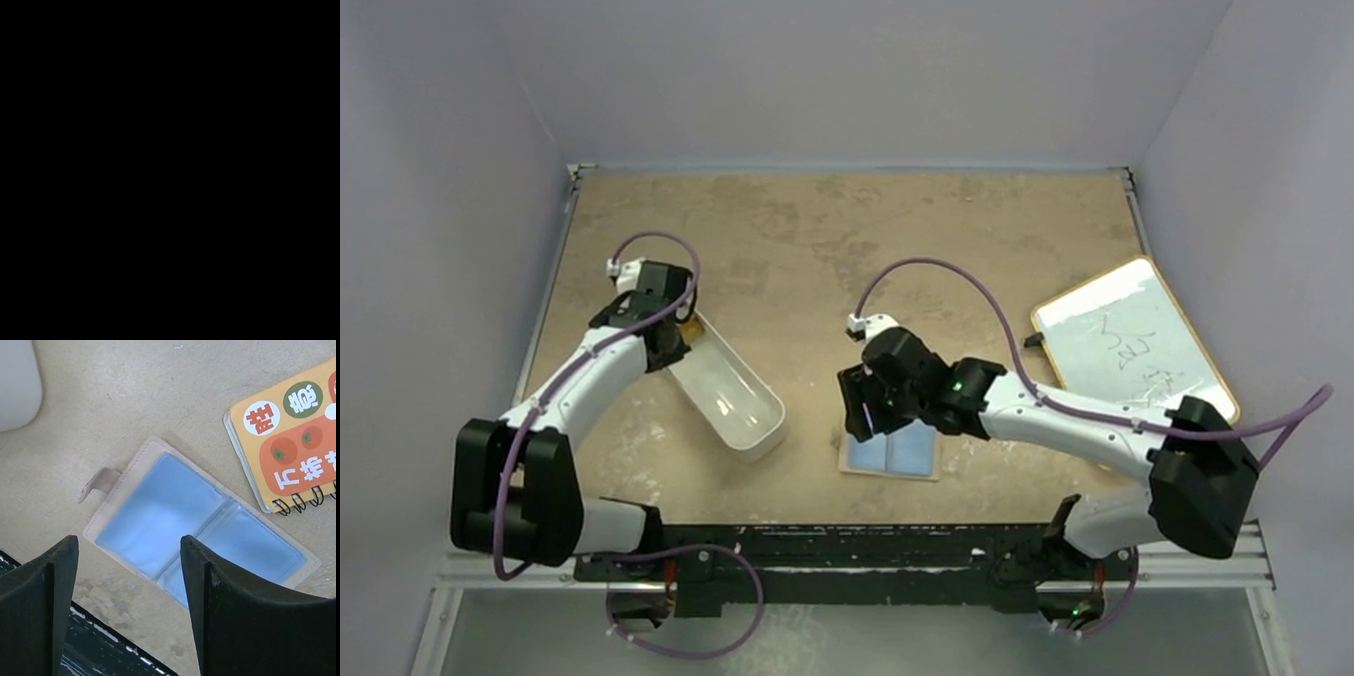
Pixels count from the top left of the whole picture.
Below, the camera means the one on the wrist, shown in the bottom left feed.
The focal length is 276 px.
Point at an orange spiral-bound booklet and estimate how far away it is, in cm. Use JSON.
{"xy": [295, 432], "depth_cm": 17.6}
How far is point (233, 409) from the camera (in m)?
0.185
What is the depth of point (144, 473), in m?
0.221
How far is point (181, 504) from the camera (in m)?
0.211
